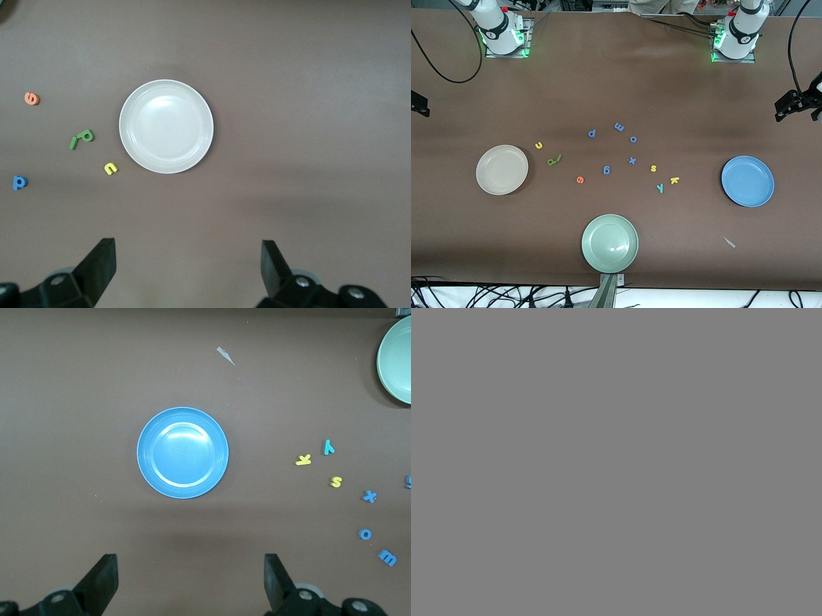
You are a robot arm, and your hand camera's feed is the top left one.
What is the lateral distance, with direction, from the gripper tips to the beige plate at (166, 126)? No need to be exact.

Left: 75 mm.

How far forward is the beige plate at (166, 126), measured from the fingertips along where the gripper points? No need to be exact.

390 mm.

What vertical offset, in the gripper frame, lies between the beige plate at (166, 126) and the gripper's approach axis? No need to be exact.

Up: 77 mm.

